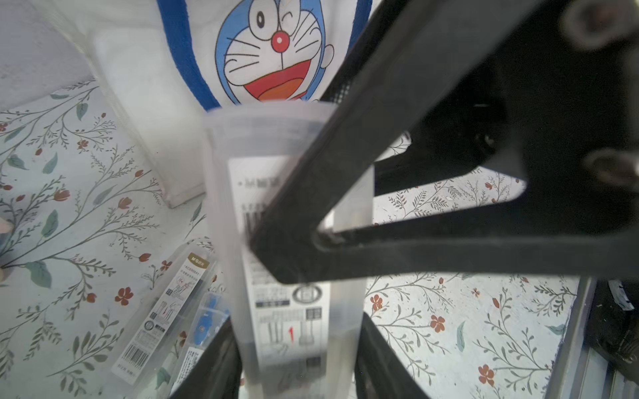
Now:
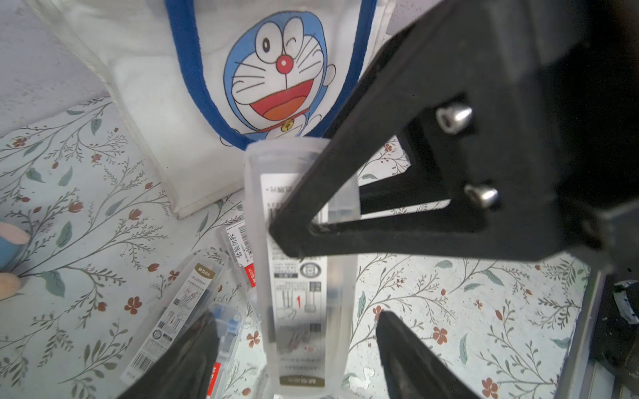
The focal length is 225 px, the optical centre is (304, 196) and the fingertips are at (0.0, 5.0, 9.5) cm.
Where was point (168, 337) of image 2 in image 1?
[160, 328]
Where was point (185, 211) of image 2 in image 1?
[177, 199]
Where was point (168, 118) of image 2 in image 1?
[156, 98]
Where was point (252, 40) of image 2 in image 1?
[245, 13]
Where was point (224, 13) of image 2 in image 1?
out of view
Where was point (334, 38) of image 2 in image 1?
[333, 15]
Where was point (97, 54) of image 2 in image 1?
[73, 21]
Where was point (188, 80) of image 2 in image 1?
[176, 54]
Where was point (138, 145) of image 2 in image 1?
[126, 128]
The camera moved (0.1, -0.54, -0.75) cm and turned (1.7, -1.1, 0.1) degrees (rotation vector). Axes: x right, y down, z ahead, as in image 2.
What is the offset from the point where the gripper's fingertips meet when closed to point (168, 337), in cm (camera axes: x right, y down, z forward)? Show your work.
Match in image 1: (160, 328)
Lens distortion: small
Without the rotation = (160, 328) rotated by (-1.7, 1.1, -0.1) degrees = (164, 336)
Disparity in x = 164 - 168 = -4 px, too small to triangulate
Depth by eye ≈ 23.1 cm
Right of the camera ≈ -14.0 cm
Down from the camera ≈ 13.6 cm
Offset = (right, down, depth) - fingertips = (-14.0, 13.6, 23.1) - (0.0, 5.0, 9.5) = (-14.0, 8.6, 13.6) cm
Would closing now pinch that exact spot? no
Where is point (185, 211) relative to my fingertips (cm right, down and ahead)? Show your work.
Match in image 1: (177, 199)
Lens distortion: small
Without the rotation = (177, 199) rotated by (-1.7, 1.1, -0.1) degrees = (183, 206)
Disparity in y = 206 - 211 = -5 px, too small to triangulate
Depth by eye ≈ 28.3 cm
Right of the camera ≈ -14.9 cm
Down from the camera ≈ 1.7 cm
Offset = (right, down, depth) - fingertips = (-14.9, 1.7, 28.3) - (0.0, 5.0, 9.5) = (-14.9, -3.3, 18.8) cm
Would closing now pinch that exact spot? no
